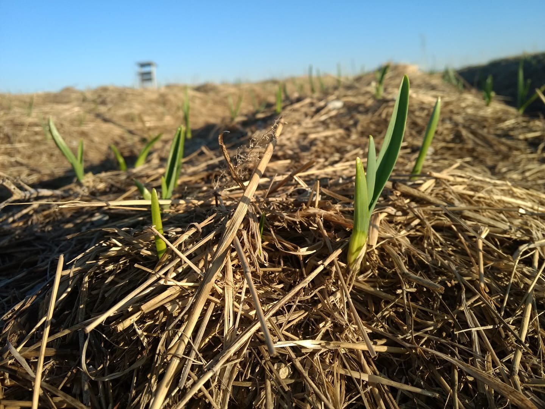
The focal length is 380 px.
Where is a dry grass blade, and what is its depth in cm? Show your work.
Pixel: (255, 297)
Edges: (235, 236), (273, 356)
Size in pixels = sqrt((273 - 235)**2 + (356 - 236)**2) = 126 px
Real size ~ 6.3 cm
Distance from the camera = focal length * real size / size in pixels = 380 * 6.3 / 126 = 19.0 cm
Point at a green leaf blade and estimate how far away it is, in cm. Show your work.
Pixel: (392, 142)
Edges: (371, 211), (408, 78)
Size in pixels = sqrt((408 - 371)**2 + (211 - 78)**2) = 138 px
Real size ~ 9.1 cm
Distance from the camera = focal length * real size / size in pixels = 380 * 9.1 / 138 = 25.1 cm
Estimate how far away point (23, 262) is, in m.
0.304
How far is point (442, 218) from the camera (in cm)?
28.8
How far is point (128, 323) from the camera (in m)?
0.212
